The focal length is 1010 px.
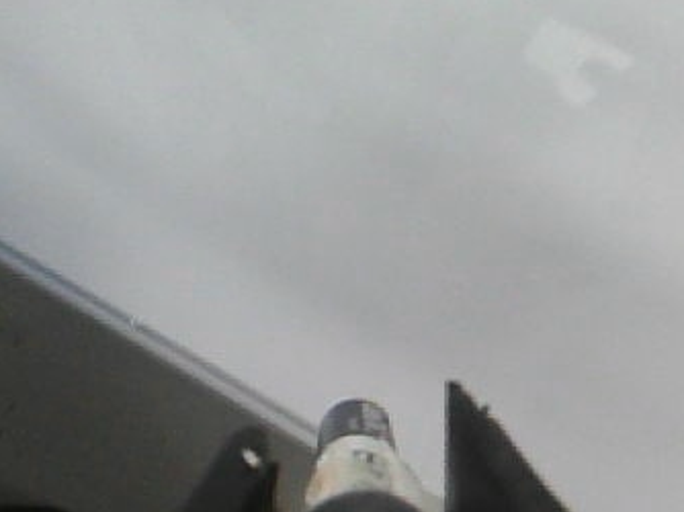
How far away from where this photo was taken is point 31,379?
114.7 cm

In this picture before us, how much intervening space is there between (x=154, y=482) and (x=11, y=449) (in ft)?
0.543

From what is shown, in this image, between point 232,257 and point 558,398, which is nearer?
point 558,398

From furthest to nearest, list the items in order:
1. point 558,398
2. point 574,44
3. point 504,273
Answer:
point 558,398 > point 504,273 > point 574,44

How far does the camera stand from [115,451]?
113.0 cm

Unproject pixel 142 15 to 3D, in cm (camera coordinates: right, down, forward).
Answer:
(-6.5, -7.9, 32.8)

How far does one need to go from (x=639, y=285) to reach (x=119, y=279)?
0.801 feet

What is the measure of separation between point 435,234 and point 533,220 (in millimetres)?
38

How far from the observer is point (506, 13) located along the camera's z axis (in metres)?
0.260

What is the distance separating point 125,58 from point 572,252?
0.165 meters

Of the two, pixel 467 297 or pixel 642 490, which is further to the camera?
pixel 642 490

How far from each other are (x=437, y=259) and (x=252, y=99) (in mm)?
81

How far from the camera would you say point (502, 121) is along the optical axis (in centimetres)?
28.5

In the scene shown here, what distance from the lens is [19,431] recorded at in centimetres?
113.9

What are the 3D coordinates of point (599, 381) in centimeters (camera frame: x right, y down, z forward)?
(8.7, 4.2, 34.2)

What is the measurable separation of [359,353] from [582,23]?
0.187 meters

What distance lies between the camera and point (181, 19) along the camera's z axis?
12.59 inches

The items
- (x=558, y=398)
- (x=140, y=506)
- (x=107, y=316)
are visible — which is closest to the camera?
(x=558, y=398)

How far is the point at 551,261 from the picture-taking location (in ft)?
1.026

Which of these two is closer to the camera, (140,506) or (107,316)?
(107,316)

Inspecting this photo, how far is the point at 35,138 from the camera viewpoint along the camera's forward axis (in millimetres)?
410

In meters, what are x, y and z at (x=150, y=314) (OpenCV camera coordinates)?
(-0.088, 0.027, 0.466)

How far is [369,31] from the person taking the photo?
11.25 inches
